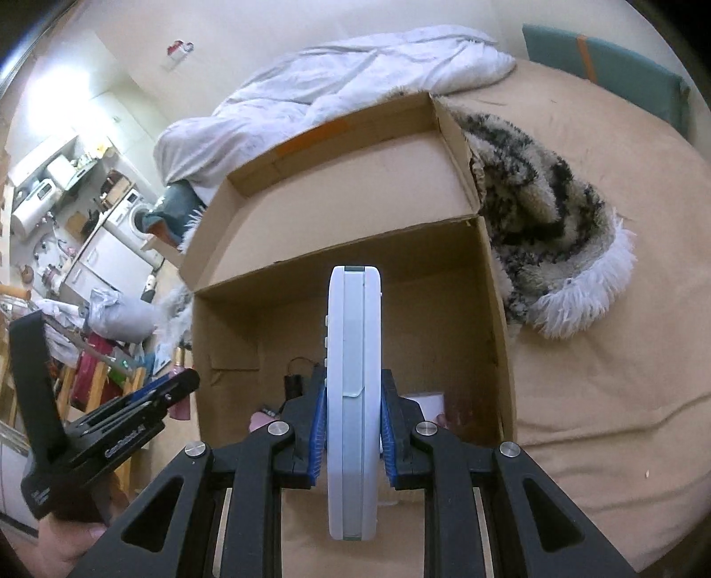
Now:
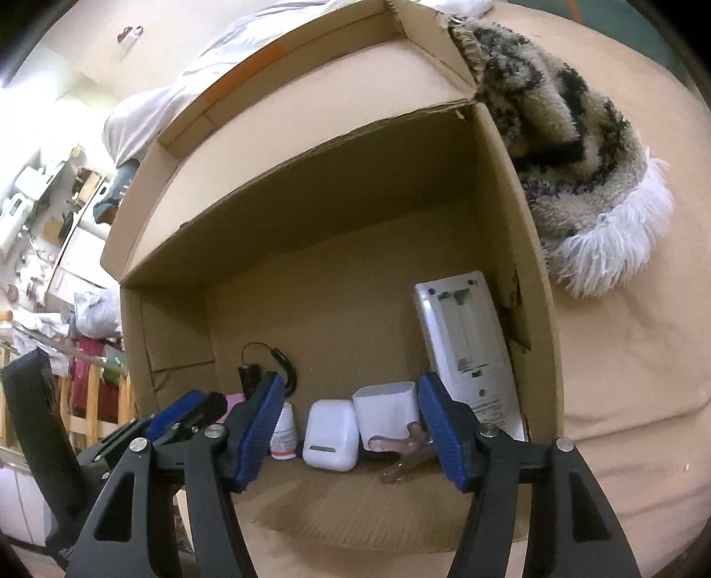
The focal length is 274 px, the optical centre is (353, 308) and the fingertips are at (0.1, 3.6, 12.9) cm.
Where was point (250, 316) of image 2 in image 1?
[298, 337]
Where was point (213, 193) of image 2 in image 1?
[288, 243]
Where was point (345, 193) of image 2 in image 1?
[386, 259]
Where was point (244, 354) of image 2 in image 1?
[290, 366]
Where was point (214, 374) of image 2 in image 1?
[257, 379]
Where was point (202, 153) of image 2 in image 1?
[271, 199]
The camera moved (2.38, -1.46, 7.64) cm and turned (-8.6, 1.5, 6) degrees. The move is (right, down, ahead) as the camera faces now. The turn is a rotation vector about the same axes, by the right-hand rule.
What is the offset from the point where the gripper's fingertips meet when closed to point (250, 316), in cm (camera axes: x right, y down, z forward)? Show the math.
Match in image 1: (298, 337)
Lens distortion: too large to triangulate
Estimated depth ≈ 24.2 cm
Right of the camera ≈ -9.6 cm
Down from the camera ≈ 0.8 cm
Offset = (right, down, depth) - fingertips = (-9.6, 0.8, 24.2) - (0.1, 3.6, 12.9) = (-9.7, -2.8, 11.3) cm
Is that point where the fingertips would close? no
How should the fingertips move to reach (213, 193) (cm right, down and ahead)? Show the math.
Match in image 1: (288, 243)
Lens distortion: too large to triangulate
Estimated depth ≈ 12.4 cm
Right of the camera ≈ -7.5 cm
Down from the camera ≈ -6.2 cm
Offset = (right, down, depth) - fingertips = (-7.5, -6.2, 12.4) - (0.1, 3.6, 12.9) = (-7.6, -9.8, -0.5) cm
Is that point where the fingertips would close? no
